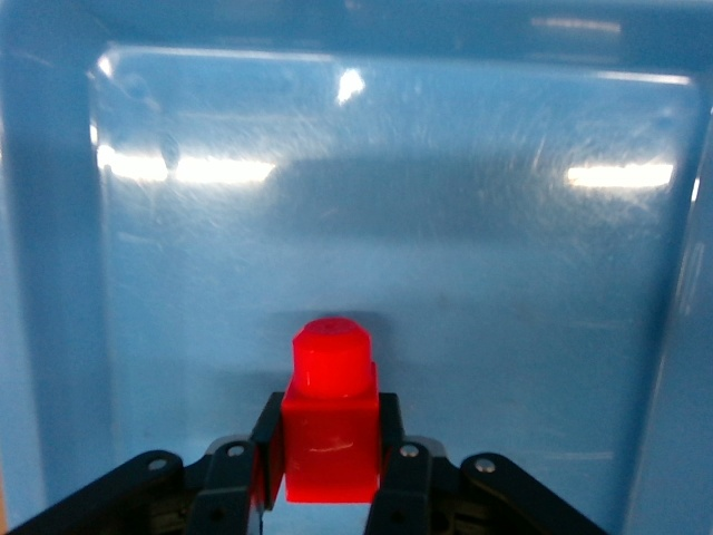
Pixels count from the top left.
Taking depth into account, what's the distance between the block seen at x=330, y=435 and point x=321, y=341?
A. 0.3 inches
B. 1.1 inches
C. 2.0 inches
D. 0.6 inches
B
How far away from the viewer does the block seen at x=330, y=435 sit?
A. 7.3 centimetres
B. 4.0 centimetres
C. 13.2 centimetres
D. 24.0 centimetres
C
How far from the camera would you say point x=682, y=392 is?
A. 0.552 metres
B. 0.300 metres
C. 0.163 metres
C
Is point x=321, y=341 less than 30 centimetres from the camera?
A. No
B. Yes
B
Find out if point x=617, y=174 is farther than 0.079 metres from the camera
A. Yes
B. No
A
